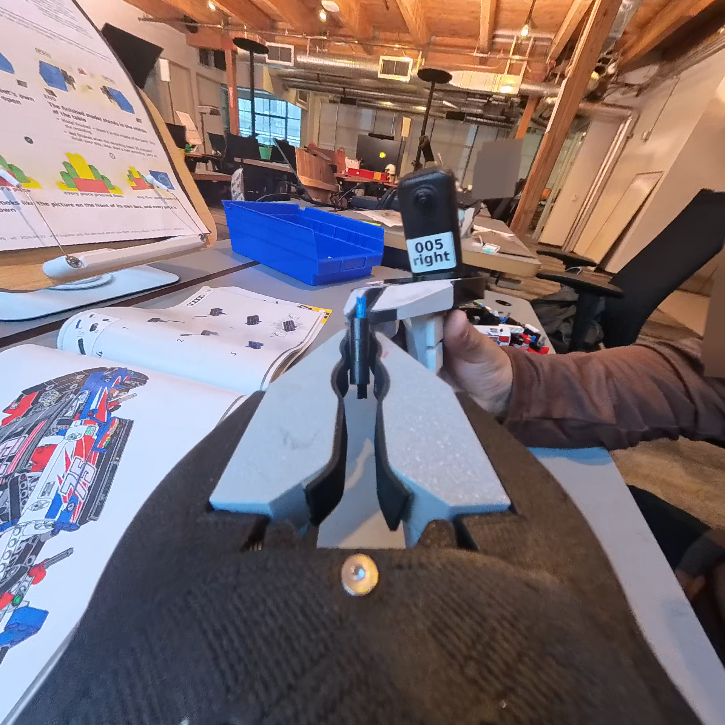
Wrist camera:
which of the upright black beam at pixel x=358, y=353 and the spot at pixel x=486, y=2 does the camera see from farther away

the spot at pixel x=486, y=2

Depth of the spot at pixel x=351, y=267 from the viewer?

61 cm

How far back from the lens is the spot at pixel x=636, y=186?

456 cm

Find the distance between the spot at pixel x=441, y=0 and the camera.

480 cm

Roughly how far is the spot at pixel x=600, y=36 from the upright black beam at pixel x=358, y=353 in the actual scene?

437 cm

